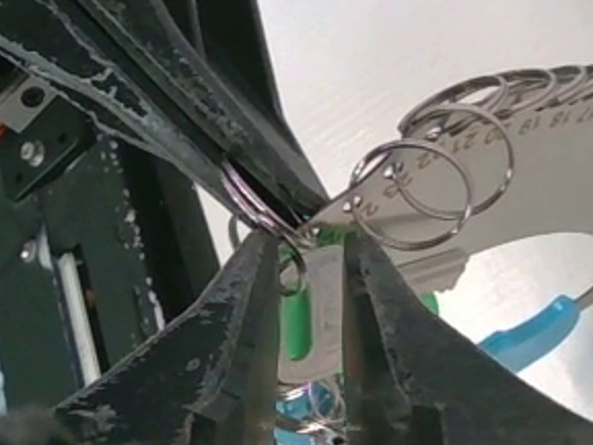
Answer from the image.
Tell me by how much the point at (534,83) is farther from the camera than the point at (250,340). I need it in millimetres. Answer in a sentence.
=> The gap is 63 millimeters.
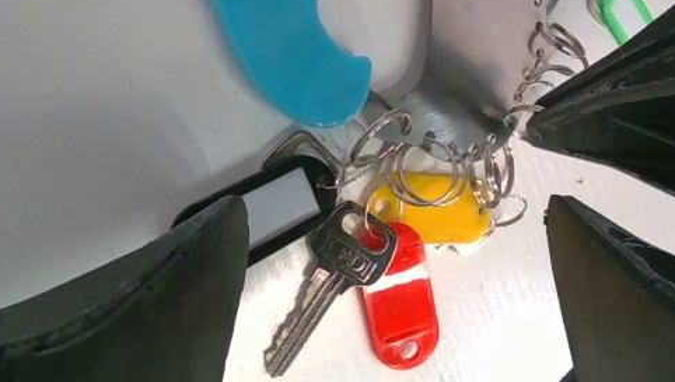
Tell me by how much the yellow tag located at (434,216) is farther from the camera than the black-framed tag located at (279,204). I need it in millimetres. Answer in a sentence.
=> The gap is 25 millimeters.
